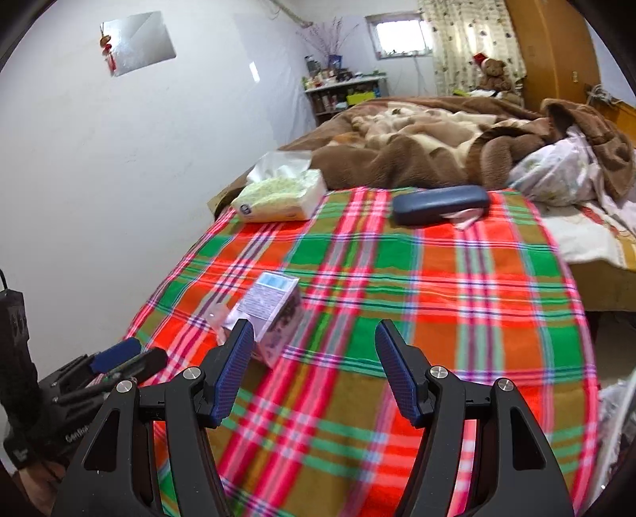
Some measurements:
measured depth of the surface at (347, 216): 34.8cm
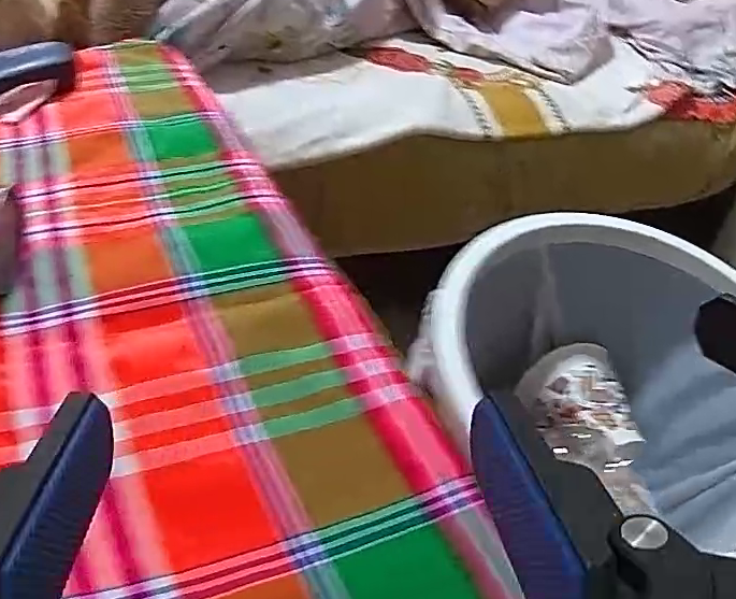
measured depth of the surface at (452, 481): 25.2cm
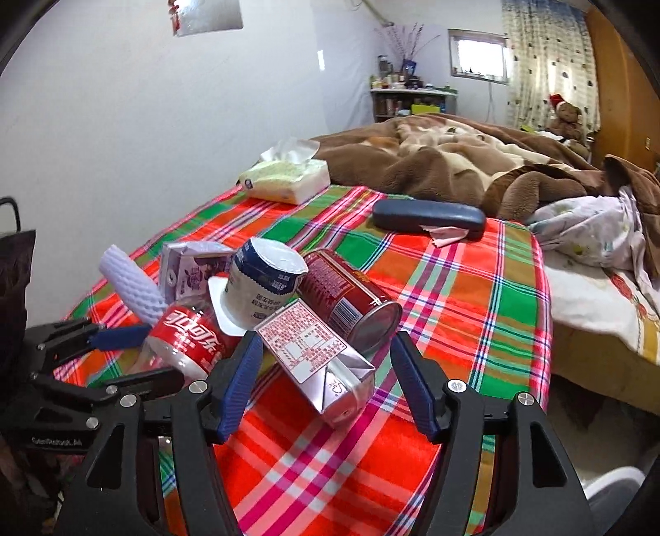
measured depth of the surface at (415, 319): 20.2cm
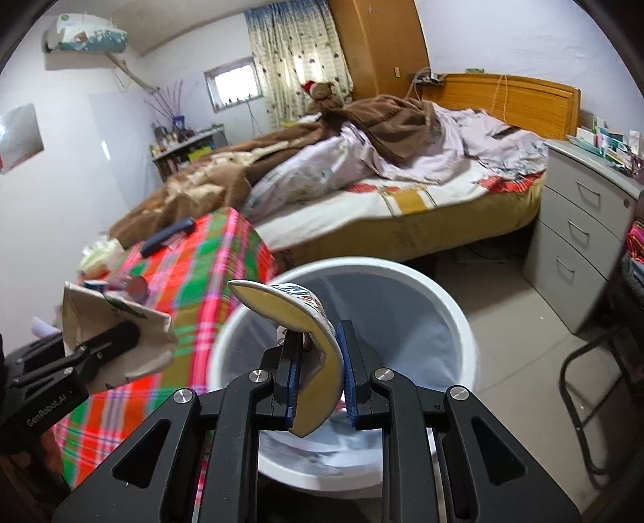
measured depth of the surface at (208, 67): 182.6cm
